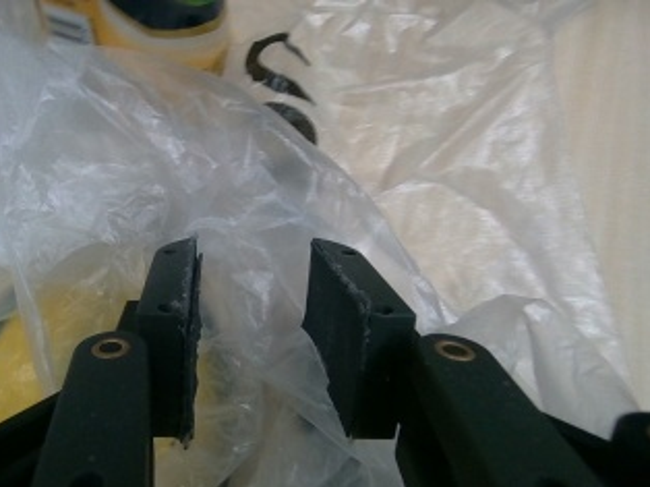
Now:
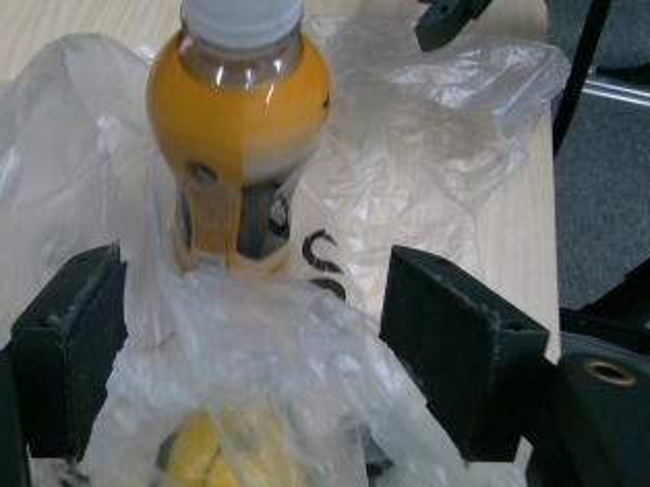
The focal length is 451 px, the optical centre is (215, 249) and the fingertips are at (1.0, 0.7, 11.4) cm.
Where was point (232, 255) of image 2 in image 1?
[100, 12]
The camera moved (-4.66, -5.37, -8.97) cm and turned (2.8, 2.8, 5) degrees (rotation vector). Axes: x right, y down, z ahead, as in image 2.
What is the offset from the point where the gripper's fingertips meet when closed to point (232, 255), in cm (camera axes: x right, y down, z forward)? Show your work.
Same point in image 1: (100, 12)
Lens distortion: small
Corrected for the turn = (100, 12) rotated by (-2.8, -2.8, -5) degrees = (60, 48)
Shift in y = 48 - 255 = -207 px
Pixels from centre = 48 - 249 = -201 px
Depth = (focal length * move down - pixels from centre * move ahead) / shift = (451 * (-5.37) - (-201) * (-8.97)) / (-207) = (-2421.87 - 1802.97) / (-207) = -4224.84 / (-207) = 20.4 cm
Right of the camera = (x - centre x) * depth / focal length = (232 - 215) * 20.4 / 451 = 0.8 cm
Down from the camera = (y - centre y) * depth / focal length = (255 - 249) * 20.4 / 451 = 0.3 cm
Offset = (right, down, depth) - fingertips = (0.8, 0.3, 20.4) - (1.0, 0.7, 11.4) = (-0.2, -0.4, 9.0) cm
Would closing now pinch that exact spot? no
